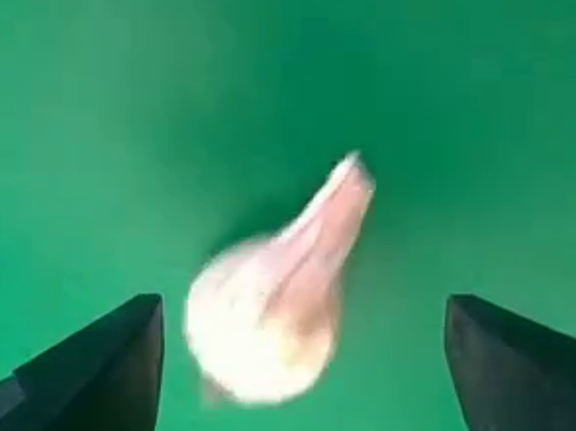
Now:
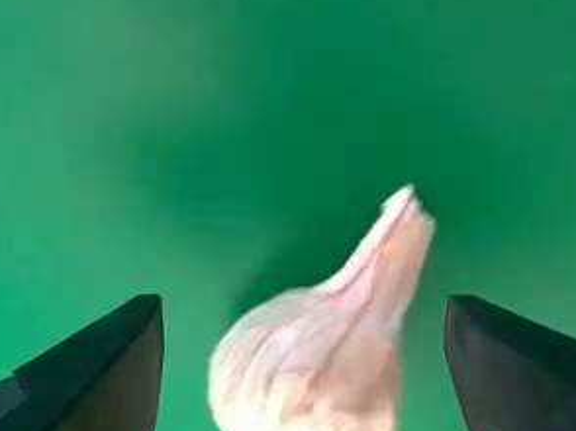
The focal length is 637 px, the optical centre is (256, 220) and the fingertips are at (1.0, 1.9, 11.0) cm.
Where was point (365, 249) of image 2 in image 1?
[313, 208]
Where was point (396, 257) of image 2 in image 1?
[339, 213]
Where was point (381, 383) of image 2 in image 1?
[322, 309]
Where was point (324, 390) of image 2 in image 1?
[275, 315]
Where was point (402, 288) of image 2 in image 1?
[344, 238]
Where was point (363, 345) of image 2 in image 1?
[308, 281]
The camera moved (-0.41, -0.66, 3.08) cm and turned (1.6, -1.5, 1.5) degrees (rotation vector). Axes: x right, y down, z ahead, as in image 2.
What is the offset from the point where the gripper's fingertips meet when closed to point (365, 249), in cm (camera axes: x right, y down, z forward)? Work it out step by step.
Match in image 1: (313, 208)
Lens distortion: small
Without the rotation = (313, 208) rotated by (-1.6, 1.5, -1.5) degrees = (330, 224)
Parallax in x = 330 − 365 = -35 px
Pixels from centre = 330 − 256 = 74 px
Depth = (focal length × move right − pixels from centre × move ahead) / parallax = (637 × (-0.41) − 74 × 3.08) / (-35) = (-261.17 − 227.92) / (-35) = -489.09 / (-35) = 14.0 cm
Right of the camera = (x − centre x) × depth / focal length = (365 − 256) × 14.0 / 637 = 2.4 cm
Down from the camera = (y − centre y) × depth / focal length = (249 − 220) × 14.0 / 637 = 0.6 cm
Offset = (right, down, depth) − fingertips = (2.4, 0.6, 14.0) − (1.0, 1.9, 11.0) = (1.4, -1.3, 3.0) cm
If I closed now, would that point be between the fingertips? no
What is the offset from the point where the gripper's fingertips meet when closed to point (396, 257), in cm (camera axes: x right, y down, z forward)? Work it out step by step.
Match in image 1: (339, 213)
Lens distortion: small
Without the rotation = (339, 213) rotated by (-1.6, 1.5, -1.5) degrees = (356, 228)
Parallax in x = 356 − 396 = -40 px
Pixels from centre = 356 − 256 = 100 px
Depth = (focal length × move right − pixels from centre × move ahead) / parallax = (637 × (-0.41) − 100 × 3.08) / (-40) = (-261.17 − 308) / (-40) = -569.17 / (-40) = 14.2 cm
Right of the camera = (x − centre x) × depth / focal length = (396 − 256) × 14.2 / 637 = 3.1 cm
Down from the camera = (y − centre y) × depth / focal length = (257 − 220) × 14.2 / 637 = 0.8 cm
Offset = (right, down, depth) − fingertips = (3.1, 0.8, 14.2) − (1.0, 1.9, 11.0) = (2.1, -1.1, 3.2) cm
If I closed now, would that point be between the fingertips? no
